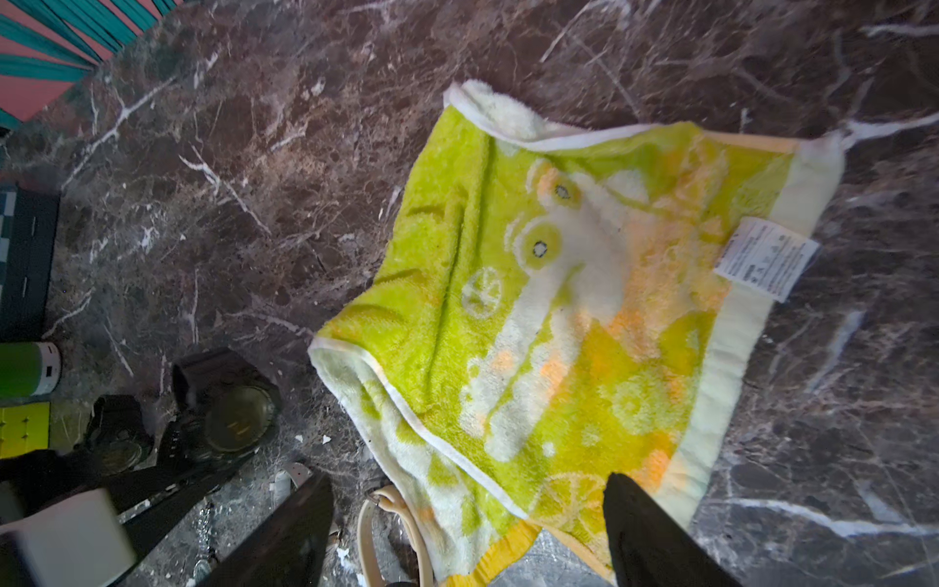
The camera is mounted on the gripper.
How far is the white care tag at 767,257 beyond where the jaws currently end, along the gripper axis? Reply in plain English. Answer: Along the tool axis, the white care tag at 767,257 sits beyond the tool tip by 9.8cm.
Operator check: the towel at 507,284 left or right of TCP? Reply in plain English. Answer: Aligning the TCP with the towel at 507,284 requires a shift to the right.
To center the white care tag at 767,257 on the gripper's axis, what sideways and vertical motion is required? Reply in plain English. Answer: The alignment correction needed for the white care tag at 767,257 in the gripper frame is 15.3cm right and 3.2cm up.
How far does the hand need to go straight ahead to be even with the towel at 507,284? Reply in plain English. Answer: Measured along the approach axis, the fingertips are short of the towel at 507,284 by 12.7cm.
